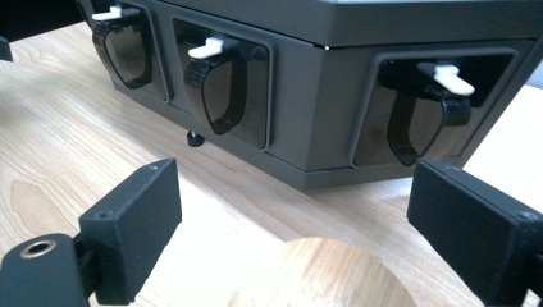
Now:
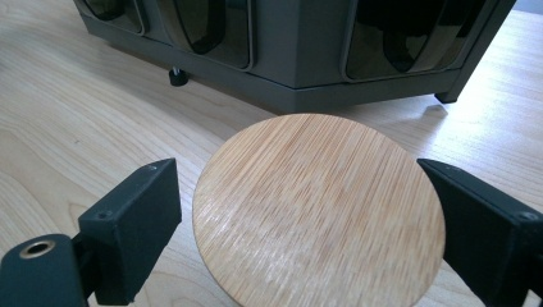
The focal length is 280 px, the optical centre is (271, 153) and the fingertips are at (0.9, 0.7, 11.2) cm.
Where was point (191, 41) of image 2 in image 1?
[211, 120]
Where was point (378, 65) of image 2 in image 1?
[382, 156]
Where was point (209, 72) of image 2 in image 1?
[226, 143]
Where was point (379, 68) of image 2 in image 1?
[383, 158]
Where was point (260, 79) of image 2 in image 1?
[275, 159]
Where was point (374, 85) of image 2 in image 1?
[378, 168]
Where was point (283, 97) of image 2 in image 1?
[295, 177]
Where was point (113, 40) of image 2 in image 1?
[138, 99]
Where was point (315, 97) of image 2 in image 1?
[323, 179]
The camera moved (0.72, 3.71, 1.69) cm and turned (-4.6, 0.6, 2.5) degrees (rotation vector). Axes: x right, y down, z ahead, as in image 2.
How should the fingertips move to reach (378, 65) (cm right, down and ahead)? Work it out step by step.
Same point in image 1: (382, 156)
Lens distortion: small
Corrected for the turn = (382, 156) rotated by (4.6, -0.6, -2.5) degrees = (378, 129)
Disparity in y = 129 − 65 = 64 px
Pixels from centre = 129 − 153 = -24 px
Depth = (focal length × move down − pixels from centre × move ahead) / disparity = (280 × 3.71 − (-24) × 1.69) / 64 = (1038.8 − (-40.56)) / 64 = 1079.36 / 64 = 16.9 cm
Right of the camera = (x − centre x) × depth / focal length = (378 − 271) × 16.9 / 280 = 6.5 cm
Down from the camera = (y − centre y) × depth / focal length = (65 − 153) × 16.9 / 280 = -5.3 cm
From the fingertips = (right, down, depth) − fingertips = (6.5, -5.3, 16.9) − (0.9, 0.7, 11.2) = (5.6, -6.0, 5.7) cm
Between the fingers? no
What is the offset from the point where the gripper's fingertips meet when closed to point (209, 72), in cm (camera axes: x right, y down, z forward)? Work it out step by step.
Same point in image 1: (226, 143)
Lens distortion: small
Corrected for the turn = (226, 143) rotated by (4.6, -0.6, -2.5) degrees = (222, 122)
Disparity in y = 122 − 72 = 50 px
Pixels from centre = 122 − 153 = -31 px
Depth = (focal length × move down − pixels from centre × move ahead) / disparity = (280 × 3.71 − (-31) × 1.69) / 50 = (1038.8 − (-52.39)) / 50 = 1091.19 / 50 = 21.8 cm
Right of the camera = (x − centre x) × depth / focal length = (209 − 271) × 21.8 / 280 = -4.8 cm
Down from the camera = (y − centre y) × depth / focal length = (72 − 153) × 21.8 / 280 = -6.3 cm
From the fingertips = (right, down, depth) − fingertips = (-4.8, -6.3, 21.8) − (0.9, 0.7, 11.2) = (-5.7, -7.0, 10.6) cm
Between the fingers? no
